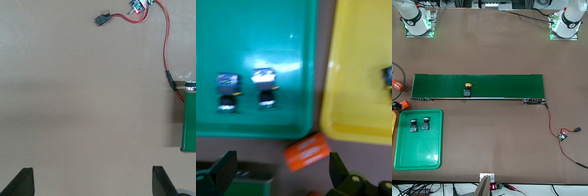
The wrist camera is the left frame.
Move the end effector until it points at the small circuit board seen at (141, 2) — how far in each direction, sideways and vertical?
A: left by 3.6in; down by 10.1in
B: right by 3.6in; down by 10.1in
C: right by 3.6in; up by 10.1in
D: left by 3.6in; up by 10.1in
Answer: C
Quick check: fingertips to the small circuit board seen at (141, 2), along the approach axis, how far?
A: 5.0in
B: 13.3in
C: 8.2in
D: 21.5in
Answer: B
